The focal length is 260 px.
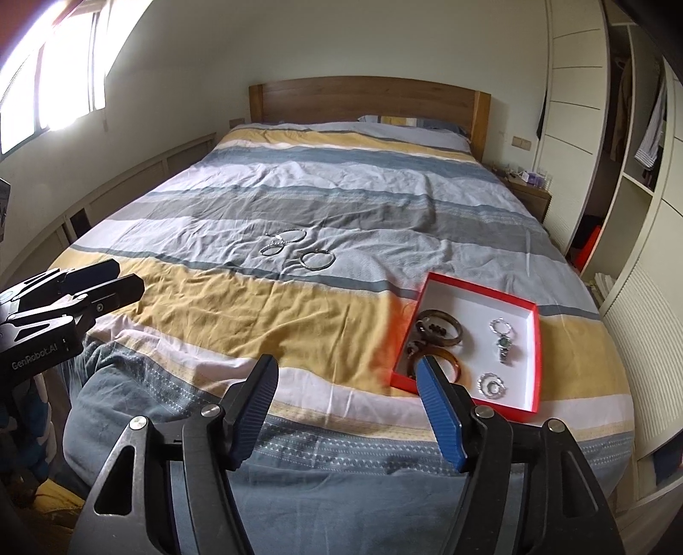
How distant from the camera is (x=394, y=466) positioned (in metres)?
0.239

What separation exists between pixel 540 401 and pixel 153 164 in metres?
2.294

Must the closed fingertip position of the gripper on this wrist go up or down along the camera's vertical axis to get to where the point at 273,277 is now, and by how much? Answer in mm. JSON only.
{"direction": "up", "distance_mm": 61}

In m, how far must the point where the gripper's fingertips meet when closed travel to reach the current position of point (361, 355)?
0.235

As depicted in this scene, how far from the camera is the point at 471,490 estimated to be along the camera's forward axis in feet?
0.147

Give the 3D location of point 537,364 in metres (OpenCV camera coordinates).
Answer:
(0.268, 0.104, 0.290)

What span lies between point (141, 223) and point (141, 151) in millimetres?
1180

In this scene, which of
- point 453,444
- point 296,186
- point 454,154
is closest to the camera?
point 453,444

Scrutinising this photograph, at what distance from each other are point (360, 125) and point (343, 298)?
1.510 meters

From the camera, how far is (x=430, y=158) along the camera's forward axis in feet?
3.905

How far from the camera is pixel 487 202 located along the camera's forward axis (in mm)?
761

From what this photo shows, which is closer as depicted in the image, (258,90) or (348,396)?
(348,396)

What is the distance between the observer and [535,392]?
265 millimetres

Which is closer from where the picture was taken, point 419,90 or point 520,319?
point 520,319

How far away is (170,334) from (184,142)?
81.92 inches

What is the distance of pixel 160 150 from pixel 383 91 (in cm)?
170.1

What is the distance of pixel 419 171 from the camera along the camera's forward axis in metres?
1.005

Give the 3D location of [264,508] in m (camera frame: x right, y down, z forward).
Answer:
(-0.086, 0.224, 0.192)

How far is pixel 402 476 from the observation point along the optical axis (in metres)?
0.226

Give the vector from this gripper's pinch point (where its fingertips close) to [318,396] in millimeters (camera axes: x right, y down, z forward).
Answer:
(-36, 91, 171)

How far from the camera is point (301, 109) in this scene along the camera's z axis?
1670 millimetres

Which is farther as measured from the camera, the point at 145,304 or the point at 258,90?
the point at 258,90

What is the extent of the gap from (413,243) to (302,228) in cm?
26.2

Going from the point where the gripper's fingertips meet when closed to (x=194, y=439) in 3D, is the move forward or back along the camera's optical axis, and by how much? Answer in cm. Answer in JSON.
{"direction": "back", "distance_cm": 7.0}

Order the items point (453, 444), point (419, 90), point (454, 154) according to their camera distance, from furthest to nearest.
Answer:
point (419, 90) → point (454, 154) → point (453, 444)

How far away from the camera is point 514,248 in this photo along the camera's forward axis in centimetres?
54.7

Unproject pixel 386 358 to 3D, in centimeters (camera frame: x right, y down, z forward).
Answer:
(5.5, 9.3, 35.3)
